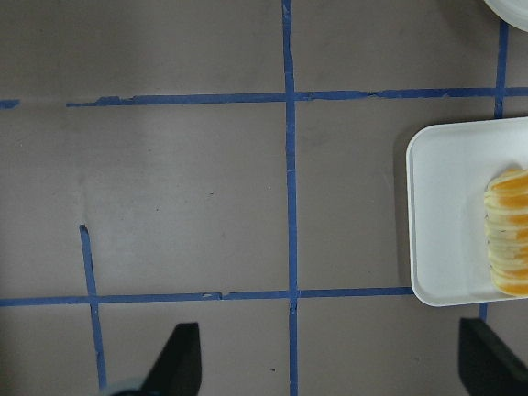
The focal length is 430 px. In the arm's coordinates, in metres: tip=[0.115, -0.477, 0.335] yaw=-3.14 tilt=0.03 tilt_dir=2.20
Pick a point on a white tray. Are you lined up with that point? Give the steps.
White tray: at (449, 222)
Where the gripper would land: (301, 186)
Gap right in the image ≈ 0.176 m
Gap up in the image ≈ -0.047 m
Image right, in the arm's axes = (cos(yaw), sin(yaw)) = (cos(-3.14), sin(-3.14)) = (-1.000, -0.002)
Image up, in the arm's axes = (-sin(yaw), cos(yaw)) = (0.002, -1.000)
Move = gap right × image right + gap up × image up = 0.176 × (-1.000, -0.002) + (-0.047) × (0.002, -1.000) = (-0.176, 0.047) m
Target = tip + move = (0.115, -0.477) + (-0.176, 0.047) = (-0.061, -0.430) m
Distance to move = √((-0.176)² + 0.047²) = 0.182 m
Lined up (within 0.02 m)? 0.182 ≥ 0.02, so no
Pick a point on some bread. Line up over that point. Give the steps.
Bread: at (518, 234)
Where the gripper would land: (301, 186)
Gap right in the image ≈ 0.237 m
Gap up in the image ≈ -0.052 m
Image right, in the arm's axes = (cos(yaw), sin(yaw)) = (cos(-3.14), sin(-3.14)) = (-1.000, -0.002)
Image up, in the arm's axes = (-sin(yaw), cos(yaw)) = (0.002, -1.000)
Move = gap right × image right + gap up × image up = 0.237 × (-1.000, -0.002) + (-0.052) × (0.002, -1.000) = (-0.237, 0.052) m
Target = tip + move = (0.115, -0.477) + (-0.237, 0.052) = (-0.122, -0.425) m
Distance to move = √((-0.237)² + 0.052²) = 0.243 m
Lined up before the move (within 0.02 m)? 0.243 ≥ 0.02, so no
